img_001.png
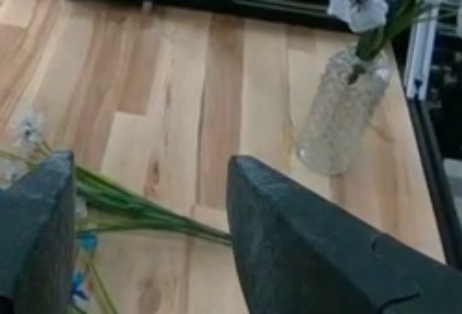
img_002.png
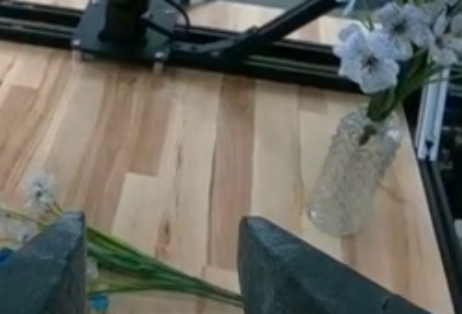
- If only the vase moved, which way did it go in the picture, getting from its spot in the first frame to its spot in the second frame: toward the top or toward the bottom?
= toward the bottom
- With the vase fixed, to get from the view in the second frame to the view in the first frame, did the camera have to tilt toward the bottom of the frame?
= yes
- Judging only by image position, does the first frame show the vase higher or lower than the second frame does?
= higher
